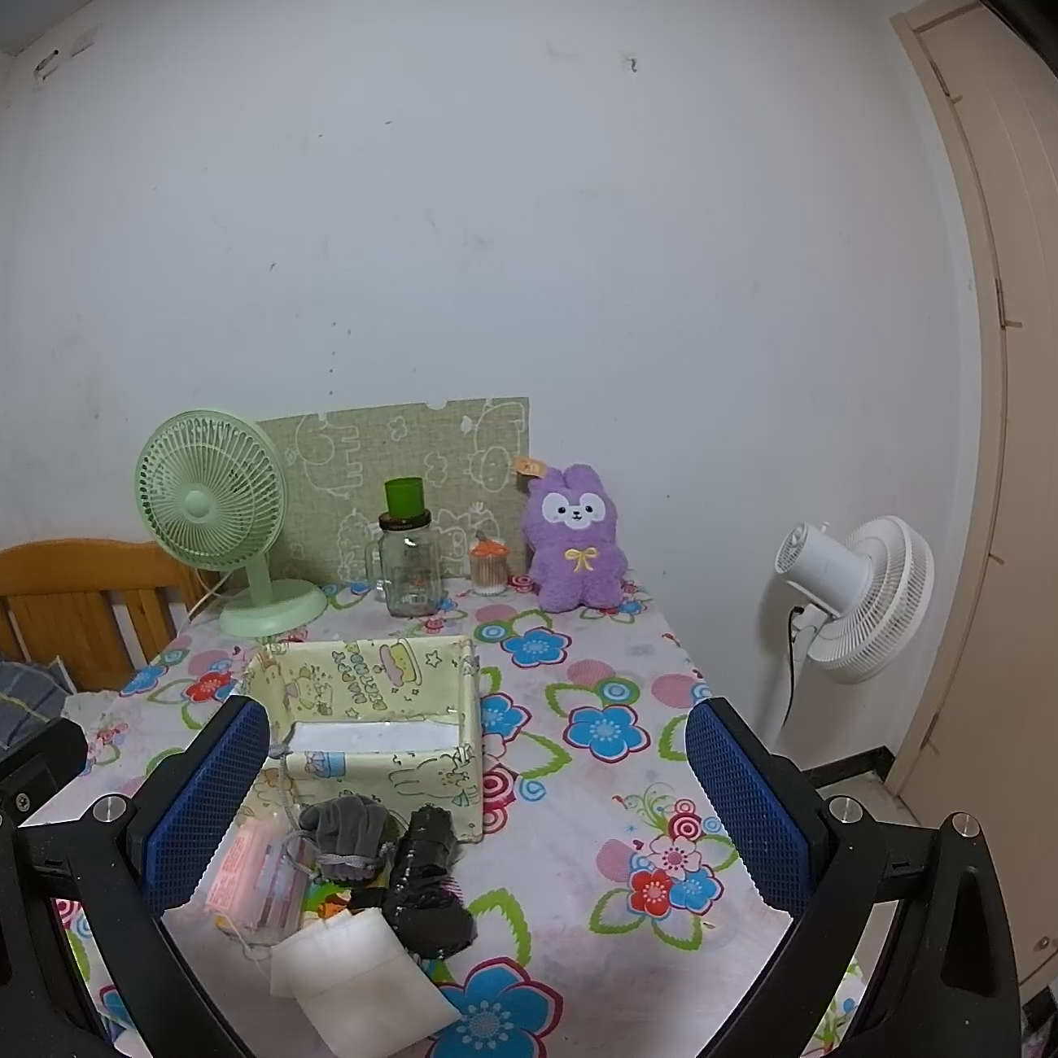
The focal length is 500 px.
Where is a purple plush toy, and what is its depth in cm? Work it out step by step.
Position in the image: (569, 523)
Opposite edges: (532, 546), (615, 532)
Size in the image = √((615 − 532)² + (546 − 532)²) = 84 px
Real size ≈ 12.2 cm
Distance from the camera = focal length × real size ÷ size in the image = 500 × 12.2 ÷ 84 = 72.6 cm
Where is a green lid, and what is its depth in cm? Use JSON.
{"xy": [406, 501], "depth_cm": 65.8}
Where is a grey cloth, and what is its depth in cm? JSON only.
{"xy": [347, 828], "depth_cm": 27.7}
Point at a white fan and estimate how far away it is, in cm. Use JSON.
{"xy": [867, 585], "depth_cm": 61.4}
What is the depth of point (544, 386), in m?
0.732
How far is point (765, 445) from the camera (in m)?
0.753
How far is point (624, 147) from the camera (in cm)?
58.2
